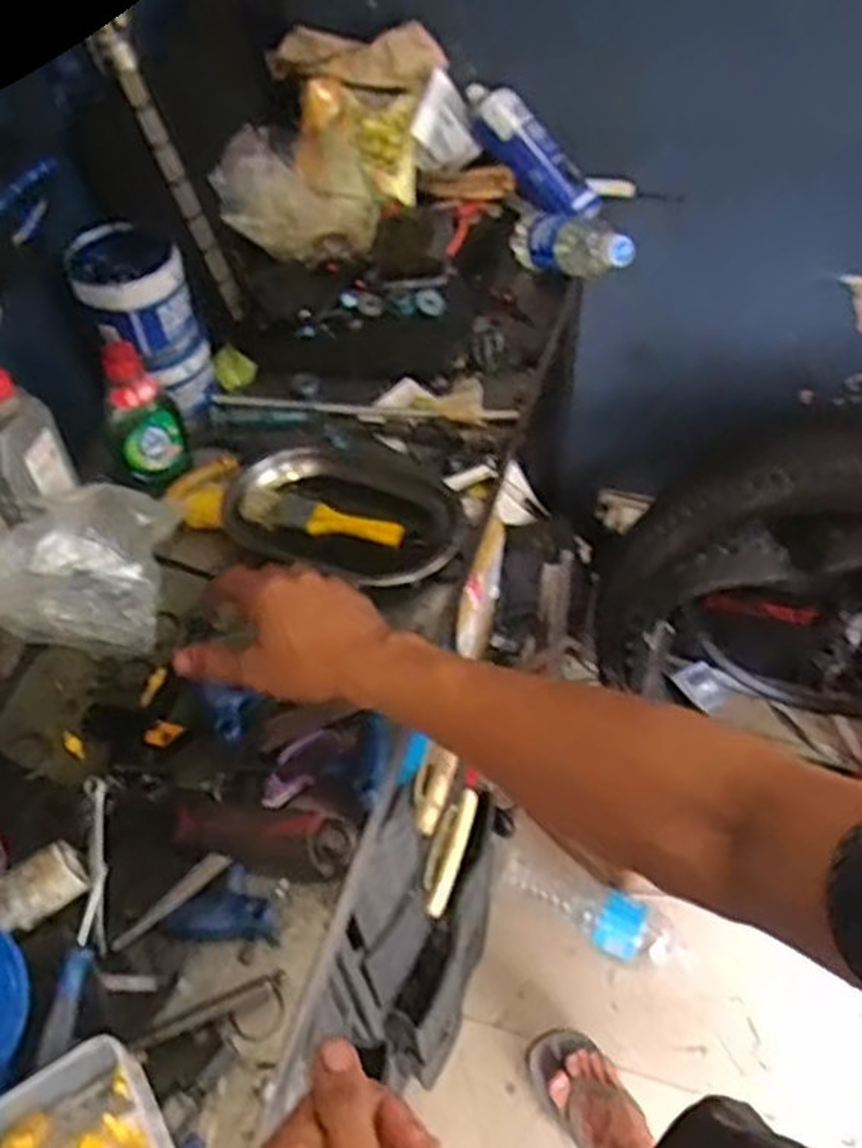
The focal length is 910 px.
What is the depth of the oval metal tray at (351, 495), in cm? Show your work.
Opposite edges: (234, 479), (462, 547)
Real size ≈ 21.9 cm
Size in the image = √((462 − 234)² + (547 − 479)²) = 238 px
Distance from the camera = focal length × real size ÷ size in the image = 910 × 21.9 ÷ 238 = 83.7 cm
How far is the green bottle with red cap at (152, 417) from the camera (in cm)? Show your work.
Opposite edges: (103, 345), (178, 477)
Real size ≈ 14.1 cm
Size in the image = √((178 − 103)² + (477 − 345)²) = 152 px
Distance from the camera = focal length × real size ÷ size in the image = 910 × 14.1 ÷ 152 = 84.4 cm
